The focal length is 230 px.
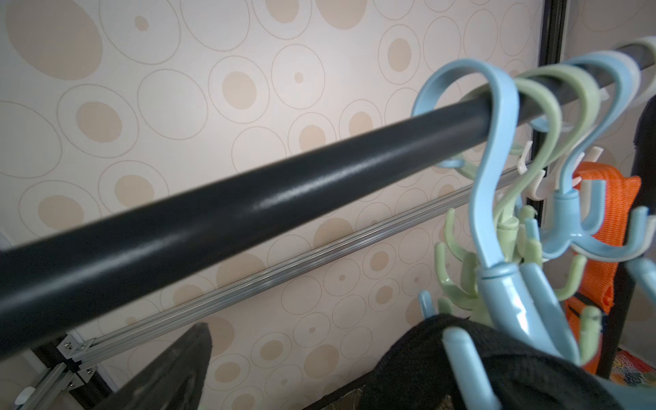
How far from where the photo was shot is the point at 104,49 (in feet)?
1.126

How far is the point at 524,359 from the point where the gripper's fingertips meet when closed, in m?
0.065

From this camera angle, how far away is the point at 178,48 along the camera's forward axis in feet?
1.212

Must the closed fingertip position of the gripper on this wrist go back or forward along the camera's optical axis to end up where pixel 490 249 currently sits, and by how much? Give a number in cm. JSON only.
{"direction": "back", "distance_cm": 1.7}

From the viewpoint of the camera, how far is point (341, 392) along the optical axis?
66.6cm

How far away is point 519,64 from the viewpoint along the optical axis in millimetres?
592

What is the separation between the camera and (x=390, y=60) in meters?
0.482

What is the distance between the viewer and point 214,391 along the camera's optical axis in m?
0.563

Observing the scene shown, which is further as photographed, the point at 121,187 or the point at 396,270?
the point at 396,270

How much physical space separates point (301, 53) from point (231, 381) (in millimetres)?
717

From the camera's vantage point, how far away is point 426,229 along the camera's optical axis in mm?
646

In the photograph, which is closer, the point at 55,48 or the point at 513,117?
the point at 513,117

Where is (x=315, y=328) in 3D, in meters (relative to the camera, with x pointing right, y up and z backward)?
(-0.025, -0.311, -0.616)

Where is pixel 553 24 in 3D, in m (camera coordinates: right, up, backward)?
(0.568, 0.421, -0.569)

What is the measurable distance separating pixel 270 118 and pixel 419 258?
21.16 inches

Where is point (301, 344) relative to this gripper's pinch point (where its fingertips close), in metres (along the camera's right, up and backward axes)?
(-0.063, -0.302, -0.521)

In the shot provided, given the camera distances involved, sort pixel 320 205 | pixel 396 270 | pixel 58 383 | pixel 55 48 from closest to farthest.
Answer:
pixel 320 205 < pixel 55 48 < pixel 58 383 < pixel 396 270

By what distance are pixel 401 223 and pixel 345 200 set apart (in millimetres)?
548

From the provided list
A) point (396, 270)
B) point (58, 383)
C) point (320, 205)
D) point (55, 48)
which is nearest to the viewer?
point (320, 205)

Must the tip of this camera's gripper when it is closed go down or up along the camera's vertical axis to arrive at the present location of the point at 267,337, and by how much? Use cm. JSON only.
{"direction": "down", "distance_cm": 26.2}

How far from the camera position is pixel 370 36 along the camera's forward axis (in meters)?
0.457

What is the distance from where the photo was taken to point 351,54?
454 mm

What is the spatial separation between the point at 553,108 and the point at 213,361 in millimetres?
689

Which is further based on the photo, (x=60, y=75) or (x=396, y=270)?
(x=396, y=270)

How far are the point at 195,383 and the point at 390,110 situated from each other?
53.6 centimetres

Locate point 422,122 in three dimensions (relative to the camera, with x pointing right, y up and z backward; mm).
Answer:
(34, 27, -80)

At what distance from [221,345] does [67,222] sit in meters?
0.370
